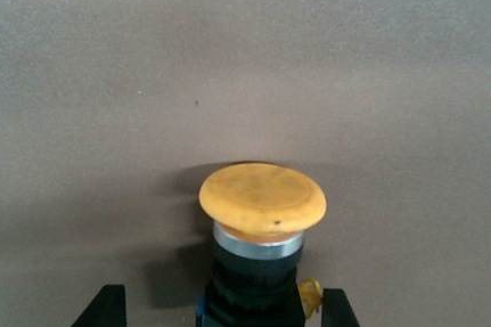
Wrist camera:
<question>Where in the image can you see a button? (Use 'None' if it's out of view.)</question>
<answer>(262, 201)</answer>
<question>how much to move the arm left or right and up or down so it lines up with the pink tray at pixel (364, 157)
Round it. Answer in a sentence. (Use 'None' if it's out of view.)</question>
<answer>None</answer>
